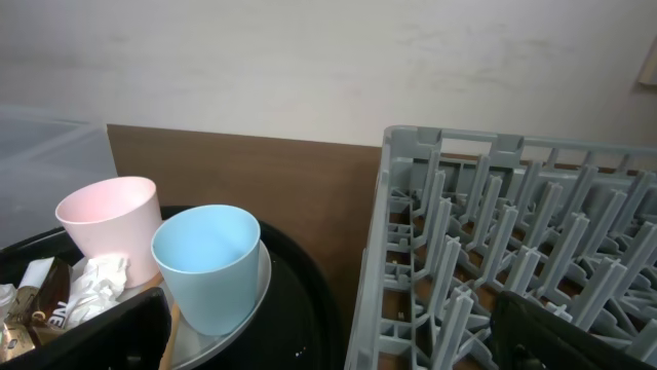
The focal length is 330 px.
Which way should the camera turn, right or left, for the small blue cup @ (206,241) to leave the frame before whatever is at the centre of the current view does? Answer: right
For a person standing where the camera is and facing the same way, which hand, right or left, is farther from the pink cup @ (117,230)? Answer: right
